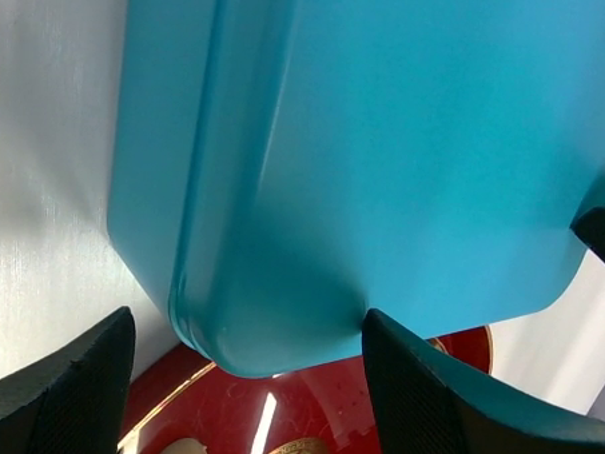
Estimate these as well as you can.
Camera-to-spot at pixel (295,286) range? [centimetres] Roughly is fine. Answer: 12 centimetres
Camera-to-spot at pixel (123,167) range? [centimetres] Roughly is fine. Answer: 15 centimetres
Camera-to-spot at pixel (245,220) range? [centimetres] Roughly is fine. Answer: 11 centimetres
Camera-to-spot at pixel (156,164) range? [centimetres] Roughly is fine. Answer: 13 centimetres
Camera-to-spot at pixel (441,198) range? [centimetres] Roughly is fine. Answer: 15 centimetres
